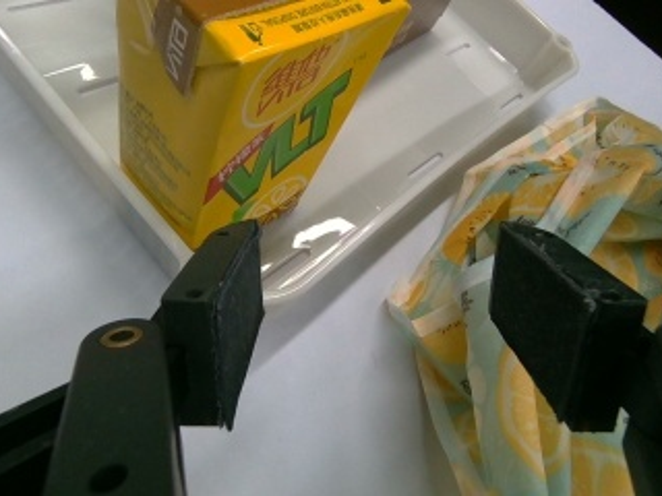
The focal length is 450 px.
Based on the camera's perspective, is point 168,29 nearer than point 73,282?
Yes

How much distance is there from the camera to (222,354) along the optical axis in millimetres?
74

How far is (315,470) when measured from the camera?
16.5cm

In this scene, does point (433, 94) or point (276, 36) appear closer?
point (276, 36)

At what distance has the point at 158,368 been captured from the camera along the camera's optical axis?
0.062m

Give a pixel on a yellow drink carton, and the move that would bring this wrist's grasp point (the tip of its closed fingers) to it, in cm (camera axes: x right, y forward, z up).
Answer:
[249,106], offset (-3.0, -0.5, 3.6)

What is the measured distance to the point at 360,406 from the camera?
182 millimetres

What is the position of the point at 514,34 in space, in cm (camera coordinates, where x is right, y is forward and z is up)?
(13.6, 33.1, 15.9)

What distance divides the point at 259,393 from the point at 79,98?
5.93 inches

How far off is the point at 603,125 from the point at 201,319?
30.5 cm

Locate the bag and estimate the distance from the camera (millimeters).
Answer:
(621,174), 173 millimeters

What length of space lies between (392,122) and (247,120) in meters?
0.169

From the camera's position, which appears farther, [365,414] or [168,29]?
[365,414]

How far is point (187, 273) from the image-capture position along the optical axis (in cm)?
8.0

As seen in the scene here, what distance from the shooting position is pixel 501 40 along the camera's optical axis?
0.339 meters

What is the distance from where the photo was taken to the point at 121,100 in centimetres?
12.8

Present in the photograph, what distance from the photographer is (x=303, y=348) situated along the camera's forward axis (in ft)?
0.606

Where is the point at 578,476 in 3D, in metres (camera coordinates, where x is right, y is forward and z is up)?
(0.085, 0.152, -0.078)

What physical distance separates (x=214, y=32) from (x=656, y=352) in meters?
0.097
